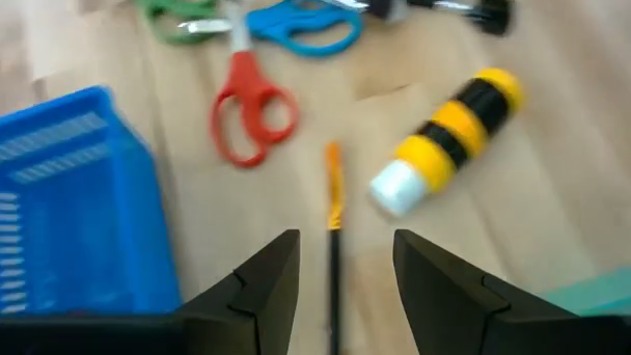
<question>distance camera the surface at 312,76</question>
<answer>Approximately 230 millimetres</answer>
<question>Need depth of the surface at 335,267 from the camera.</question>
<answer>Approximately 194 millimetres</answer>
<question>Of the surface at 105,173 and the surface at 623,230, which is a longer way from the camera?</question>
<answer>The surface at 105,173</answer>
